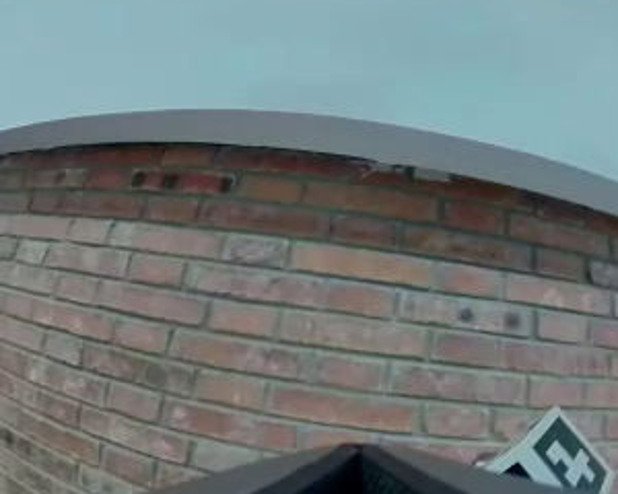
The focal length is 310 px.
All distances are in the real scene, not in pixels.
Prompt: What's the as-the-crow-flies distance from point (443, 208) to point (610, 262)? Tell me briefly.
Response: ~35.6 cm

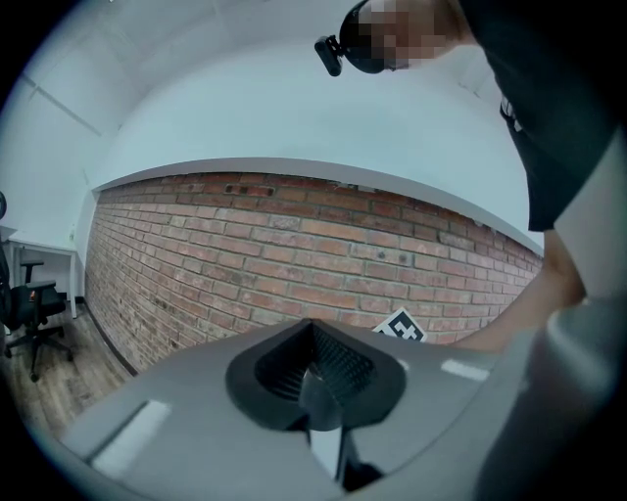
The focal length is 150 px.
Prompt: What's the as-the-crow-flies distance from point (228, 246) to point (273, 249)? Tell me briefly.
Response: ~18.1 cm

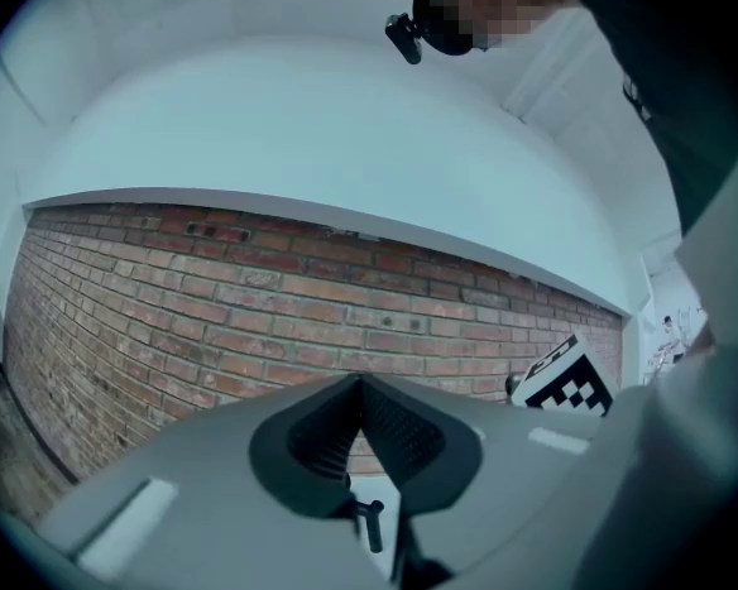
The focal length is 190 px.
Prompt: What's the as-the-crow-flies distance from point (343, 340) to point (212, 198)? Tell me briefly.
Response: ~50.6 cm

